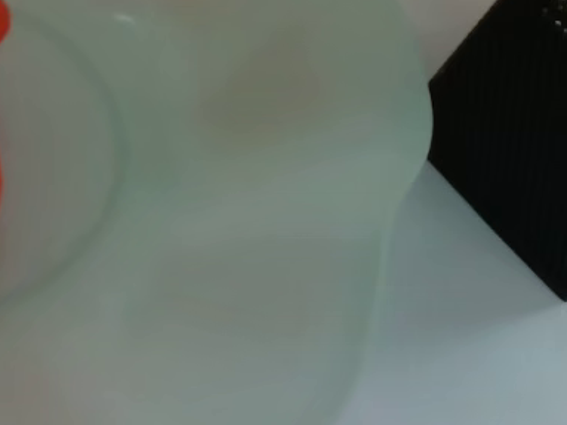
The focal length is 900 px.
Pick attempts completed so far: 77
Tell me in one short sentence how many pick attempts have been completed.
77 pick attempts have been completed so far.
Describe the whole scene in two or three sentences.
A pale green, translucent dish-like object with a wavy edge fills much of the view, resting over a whitish surface. Part of a black object with fine ridges shows at the right, and bits of something red show at the left edge.
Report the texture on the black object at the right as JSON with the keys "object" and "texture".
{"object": "black object", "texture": "fine parallel ridges"}
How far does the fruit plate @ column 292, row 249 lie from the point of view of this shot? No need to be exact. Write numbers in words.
twenty-four centimetres
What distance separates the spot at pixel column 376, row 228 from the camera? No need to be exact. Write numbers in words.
twenty-five centimetres
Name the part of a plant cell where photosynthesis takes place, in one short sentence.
Photosynthesis takes place in the chloroplasts.
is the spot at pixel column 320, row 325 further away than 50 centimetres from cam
nope
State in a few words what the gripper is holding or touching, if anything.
Nothing that can be seen clearly.
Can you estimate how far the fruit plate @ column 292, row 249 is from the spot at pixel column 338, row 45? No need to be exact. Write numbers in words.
six centimetres
